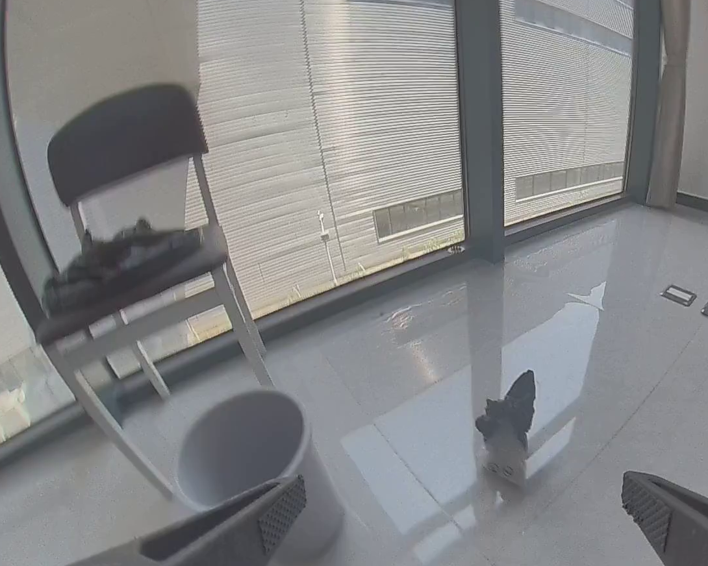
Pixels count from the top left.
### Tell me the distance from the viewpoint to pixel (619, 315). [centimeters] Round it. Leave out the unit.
84

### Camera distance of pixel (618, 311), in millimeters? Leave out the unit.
855

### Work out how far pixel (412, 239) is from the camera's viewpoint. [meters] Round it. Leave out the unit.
1.33

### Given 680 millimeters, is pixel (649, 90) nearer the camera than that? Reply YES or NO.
NO.

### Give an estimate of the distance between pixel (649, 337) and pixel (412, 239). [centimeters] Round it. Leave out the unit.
93

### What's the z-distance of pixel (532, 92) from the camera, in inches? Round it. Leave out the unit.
51

